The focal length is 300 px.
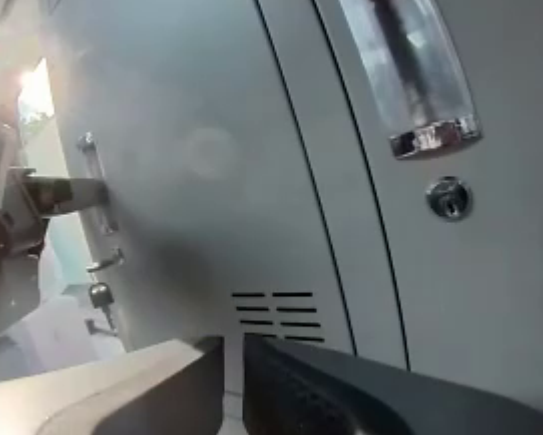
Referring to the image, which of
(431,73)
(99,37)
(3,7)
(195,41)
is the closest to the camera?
(431,73)

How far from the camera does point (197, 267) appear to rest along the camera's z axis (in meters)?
0.233

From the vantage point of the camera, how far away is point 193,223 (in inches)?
8.79

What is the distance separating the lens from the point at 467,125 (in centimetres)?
12.3

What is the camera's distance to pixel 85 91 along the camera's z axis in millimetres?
256

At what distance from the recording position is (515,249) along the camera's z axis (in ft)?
0.411

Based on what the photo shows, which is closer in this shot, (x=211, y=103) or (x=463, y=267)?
(x=463, y=267)

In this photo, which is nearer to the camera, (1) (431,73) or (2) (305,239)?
(1) (431,73)

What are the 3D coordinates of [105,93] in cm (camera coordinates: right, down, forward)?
(-15.3, -11.3, 24.0)

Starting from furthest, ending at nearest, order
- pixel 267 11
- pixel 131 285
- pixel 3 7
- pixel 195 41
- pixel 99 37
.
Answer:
pixel 3 7
pixel 131 285
pixel 99 37
pixel 195 41
pixel 267 11

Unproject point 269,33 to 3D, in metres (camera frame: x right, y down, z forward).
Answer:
(0.000, -0.106, 0.156)

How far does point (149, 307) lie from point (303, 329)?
0.167m

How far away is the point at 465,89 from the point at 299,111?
0.278 ft

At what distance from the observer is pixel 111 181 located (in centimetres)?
26.5

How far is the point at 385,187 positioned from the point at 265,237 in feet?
0.265

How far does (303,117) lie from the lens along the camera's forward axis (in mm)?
161

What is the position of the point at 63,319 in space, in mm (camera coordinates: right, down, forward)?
(-968, 507, 1223)

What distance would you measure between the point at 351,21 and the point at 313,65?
3.0 cm

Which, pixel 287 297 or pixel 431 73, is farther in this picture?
pixel 287 297

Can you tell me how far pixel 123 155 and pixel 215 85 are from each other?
120 mm

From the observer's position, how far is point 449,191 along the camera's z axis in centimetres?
13.5

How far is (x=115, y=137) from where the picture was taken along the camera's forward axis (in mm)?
247

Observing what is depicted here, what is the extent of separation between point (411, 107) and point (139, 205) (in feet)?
0.731
